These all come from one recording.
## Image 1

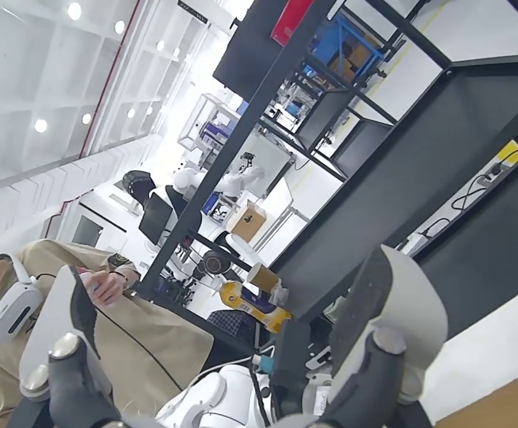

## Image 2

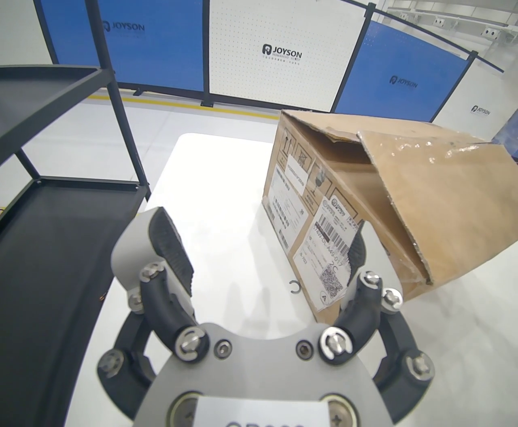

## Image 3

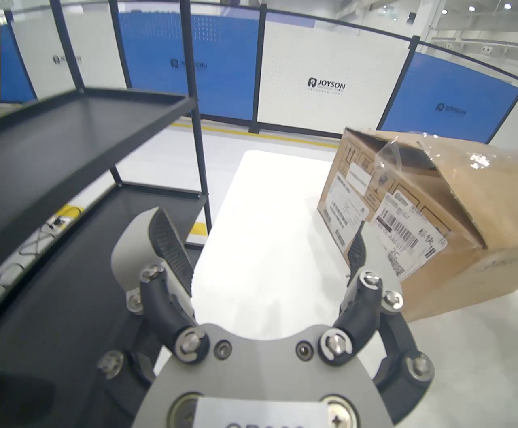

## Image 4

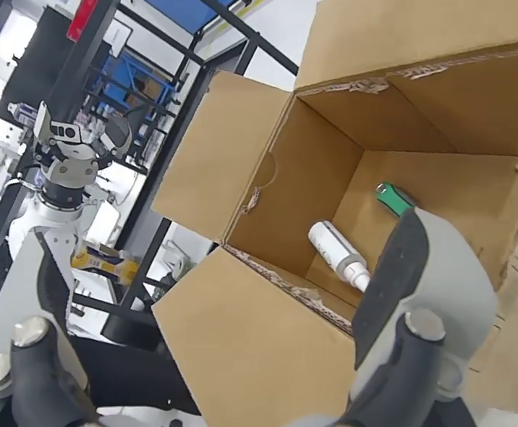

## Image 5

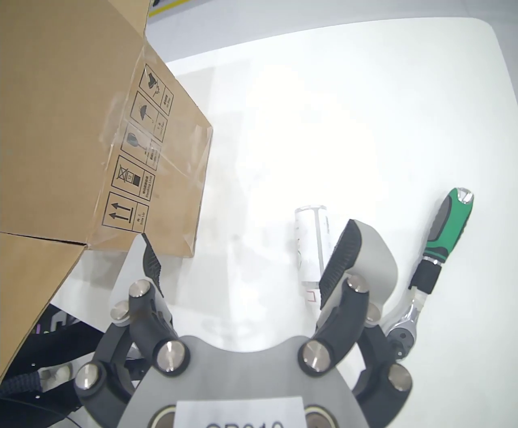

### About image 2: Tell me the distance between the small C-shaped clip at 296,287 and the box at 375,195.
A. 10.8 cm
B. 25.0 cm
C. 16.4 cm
C. 16.4 cm

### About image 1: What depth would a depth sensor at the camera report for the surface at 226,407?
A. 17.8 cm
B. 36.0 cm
B. 36.0 cm

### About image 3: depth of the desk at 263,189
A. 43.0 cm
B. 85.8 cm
A. 43.0 cm

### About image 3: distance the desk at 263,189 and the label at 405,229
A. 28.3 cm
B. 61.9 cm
A. 28.3 cm

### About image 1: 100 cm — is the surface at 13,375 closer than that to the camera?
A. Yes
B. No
A. Yes

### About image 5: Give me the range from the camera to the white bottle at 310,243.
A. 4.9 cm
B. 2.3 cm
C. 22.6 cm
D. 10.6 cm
C. 22.6 cm

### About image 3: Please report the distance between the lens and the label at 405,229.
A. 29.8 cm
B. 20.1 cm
B. 20.1 cm

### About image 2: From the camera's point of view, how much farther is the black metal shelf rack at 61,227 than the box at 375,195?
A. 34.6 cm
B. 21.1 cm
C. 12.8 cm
A. 34.6 cm

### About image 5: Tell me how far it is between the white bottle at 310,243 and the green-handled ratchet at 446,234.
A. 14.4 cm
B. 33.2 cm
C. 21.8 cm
A. 14.4 cm

